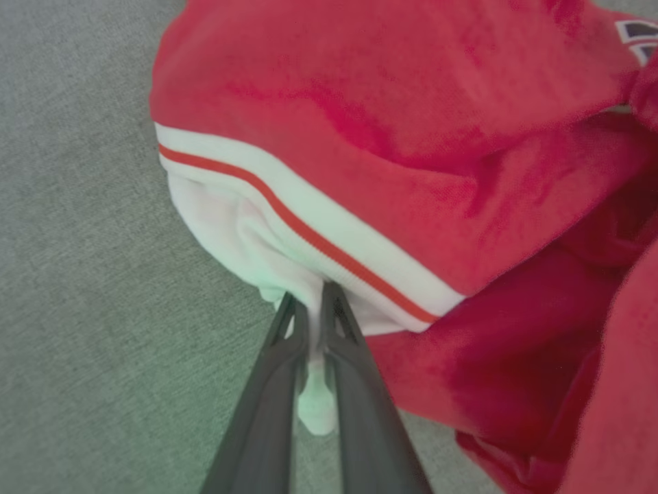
please estimate depth for the point at (184, 433)
Report lengths in cm. -> Approximately 13.3 cm.
What's the camera's distance to the point at (8, 112), in cm? -> Approximately 14.9 cm.
Based on this photo, what's the distance between the point at (213, 285) and the point at (184, 433), in cm? -> Approximately 6.0 cm.
Could you estimate how far the point at (199, 309) is from the camera, in cm? -> Approximately 13.8 cm.
The point at (72, 253) — depth, in cm? -> Approximately 14.0 cm.
